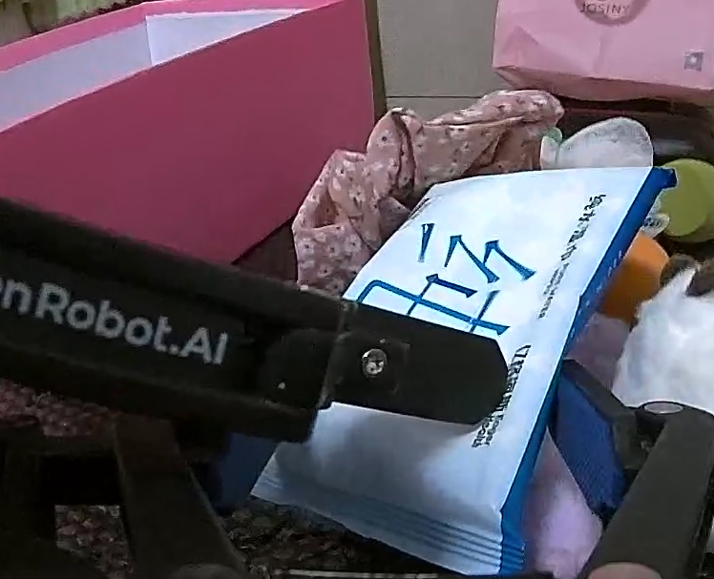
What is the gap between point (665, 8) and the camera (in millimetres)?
815

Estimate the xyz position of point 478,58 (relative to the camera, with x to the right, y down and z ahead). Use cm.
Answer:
(19.4, -37.0, 108.8)

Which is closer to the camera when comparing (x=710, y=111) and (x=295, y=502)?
(x=295, y=502)

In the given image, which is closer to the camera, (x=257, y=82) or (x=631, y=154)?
(x=631, y=154)

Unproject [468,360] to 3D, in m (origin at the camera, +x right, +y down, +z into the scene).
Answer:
(0.021, 0.013, 0.132)

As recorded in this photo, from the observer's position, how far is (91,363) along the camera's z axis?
8.2 centimetres

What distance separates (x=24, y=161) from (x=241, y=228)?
0.141m

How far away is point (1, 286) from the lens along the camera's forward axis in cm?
7.4

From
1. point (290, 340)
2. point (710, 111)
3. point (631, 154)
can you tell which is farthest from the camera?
point (710, 111)

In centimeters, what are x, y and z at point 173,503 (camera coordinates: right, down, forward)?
(-2.1, 2.4, 7.6)

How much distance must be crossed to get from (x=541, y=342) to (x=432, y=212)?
58 mm

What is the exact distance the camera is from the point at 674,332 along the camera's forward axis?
0.158 m

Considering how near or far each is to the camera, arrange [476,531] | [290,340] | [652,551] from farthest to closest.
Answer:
[476,531], [290,340], [652,551]

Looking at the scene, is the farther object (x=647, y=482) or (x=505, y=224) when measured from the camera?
(x=505, y=224)

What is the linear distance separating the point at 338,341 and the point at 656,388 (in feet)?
0.295

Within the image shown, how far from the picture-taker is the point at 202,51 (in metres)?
0.309

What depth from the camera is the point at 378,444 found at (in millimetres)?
155

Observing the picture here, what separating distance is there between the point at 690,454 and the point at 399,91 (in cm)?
115.3

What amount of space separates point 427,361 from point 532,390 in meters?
0.030

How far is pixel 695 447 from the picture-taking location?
8.5 centimetres

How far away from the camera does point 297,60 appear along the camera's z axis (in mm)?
378

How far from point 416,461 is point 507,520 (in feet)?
0.079

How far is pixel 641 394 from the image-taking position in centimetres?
16.2
